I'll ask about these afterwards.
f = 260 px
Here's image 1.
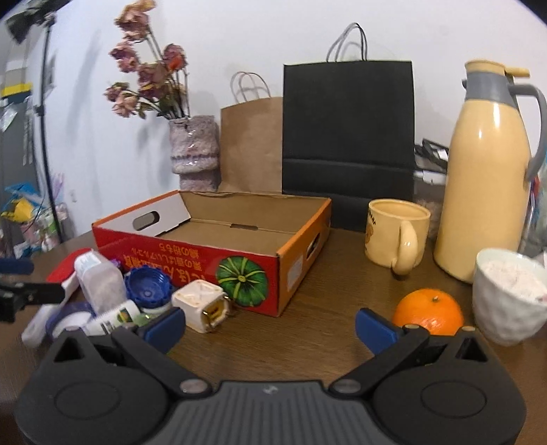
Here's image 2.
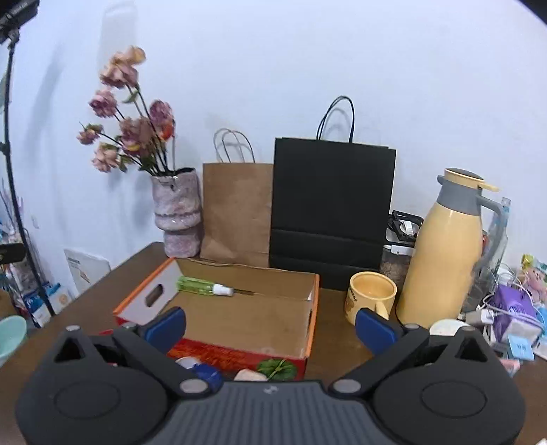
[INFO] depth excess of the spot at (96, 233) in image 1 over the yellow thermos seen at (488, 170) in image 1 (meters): 0.111
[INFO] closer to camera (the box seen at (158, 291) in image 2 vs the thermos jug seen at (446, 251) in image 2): thermos jug
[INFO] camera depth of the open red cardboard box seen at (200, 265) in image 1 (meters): 0.265
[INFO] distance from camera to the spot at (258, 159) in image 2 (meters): 0.659
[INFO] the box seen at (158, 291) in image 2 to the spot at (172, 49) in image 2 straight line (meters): 0.673
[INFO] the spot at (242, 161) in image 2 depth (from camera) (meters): 0.671
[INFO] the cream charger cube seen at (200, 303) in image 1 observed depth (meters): 0.223
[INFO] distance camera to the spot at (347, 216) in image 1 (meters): 0.477
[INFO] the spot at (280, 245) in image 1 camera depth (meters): 0.418
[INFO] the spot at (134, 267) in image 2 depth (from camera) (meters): 0.651
